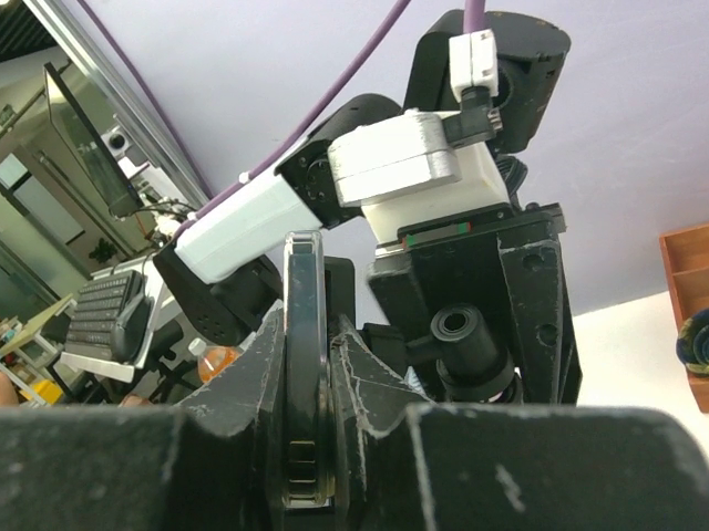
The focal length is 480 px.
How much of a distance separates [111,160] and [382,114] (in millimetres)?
450

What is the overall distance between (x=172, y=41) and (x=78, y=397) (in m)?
2.570

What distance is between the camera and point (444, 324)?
0.215 metres

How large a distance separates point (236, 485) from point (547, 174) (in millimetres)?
693

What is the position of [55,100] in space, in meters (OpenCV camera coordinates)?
(-0.401, -0.223, 0.609)

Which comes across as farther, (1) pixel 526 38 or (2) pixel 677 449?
(1) pixel 526 38

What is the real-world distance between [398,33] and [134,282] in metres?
0.525

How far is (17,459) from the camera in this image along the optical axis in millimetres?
30

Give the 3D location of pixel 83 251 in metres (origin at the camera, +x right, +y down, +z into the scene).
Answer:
(-3.093, -0.159, 5.218)

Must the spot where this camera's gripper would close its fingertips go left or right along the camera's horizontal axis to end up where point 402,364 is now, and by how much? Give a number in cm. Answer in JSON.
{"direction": "right", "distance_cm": 3.5}

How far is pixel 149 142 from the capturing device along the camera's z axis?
728 millimetres

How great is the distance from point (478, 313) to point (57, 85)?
0.608 metres

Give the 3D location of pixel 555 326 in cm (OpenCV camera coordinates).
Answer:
(8.1, 2.5, 20.1)

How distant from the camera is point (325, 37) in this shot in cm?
62.0

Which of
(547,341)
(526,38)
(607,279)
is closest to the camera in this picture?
(547,341)

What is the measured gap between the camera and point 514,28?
234 millimetres

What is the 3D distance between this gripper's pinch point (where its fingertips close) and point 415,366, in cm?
9.4

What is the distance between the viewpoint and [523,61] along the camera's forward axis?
220mm

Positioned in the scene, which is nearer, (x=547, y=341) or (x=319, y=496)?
(x=319, y=496)

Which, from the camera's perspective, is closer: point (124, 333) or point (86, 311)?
point (124, 333)

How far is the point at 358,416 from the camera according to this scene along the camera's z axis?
0.232 ft

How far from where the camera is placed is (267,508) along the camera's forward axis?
7.2 centimetres

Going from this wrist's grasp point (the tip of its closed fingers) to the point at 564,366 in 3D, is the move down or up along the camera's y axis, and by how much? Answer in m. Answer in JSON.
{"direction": "down", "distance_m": 0.026}

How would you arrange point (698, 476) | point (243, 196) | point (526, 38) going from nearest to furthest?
point (698, 476), point (526, 38), point (243, 196)

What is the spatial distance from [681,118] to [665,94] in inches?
1.51

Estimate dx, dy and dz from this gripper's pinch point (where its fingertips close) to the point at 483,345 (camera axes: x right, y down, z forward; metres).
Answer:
(0.069, 0.018, 0.064)

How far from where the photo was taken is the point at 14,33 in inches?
150.89
